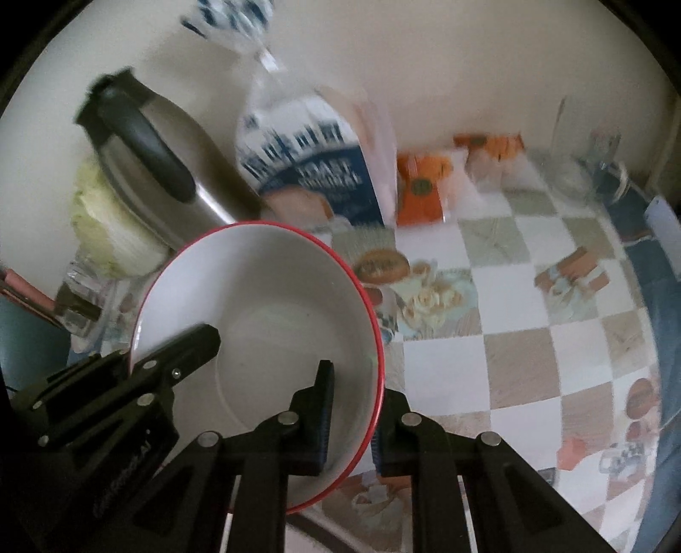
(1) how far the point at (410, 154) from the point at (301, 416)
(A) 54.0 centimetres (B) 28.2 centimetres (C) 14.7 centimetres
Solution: (B) 28.2 centimetres
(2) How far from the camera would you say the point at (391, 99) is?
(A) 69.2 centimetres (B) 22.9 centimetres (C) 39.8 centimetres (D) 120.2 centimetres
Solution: (B) 22.9 centimetres
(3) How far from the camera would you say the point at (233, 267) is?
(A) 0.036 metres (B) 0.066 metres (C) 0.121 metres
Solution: (C) 0.121 metres
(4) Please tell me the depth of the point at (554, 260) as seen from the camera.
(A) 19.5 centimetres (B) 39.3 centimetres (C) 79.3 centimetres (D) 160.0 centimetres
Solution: (A) 19.5 centimetres
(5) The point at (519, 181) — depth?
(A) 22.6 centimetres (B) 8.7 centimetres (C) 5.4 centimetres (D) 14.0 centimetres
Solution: (A) 22.6 centimetres
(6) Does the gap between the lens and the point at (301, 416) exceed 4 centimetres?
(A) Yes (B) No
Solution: (A) Yes
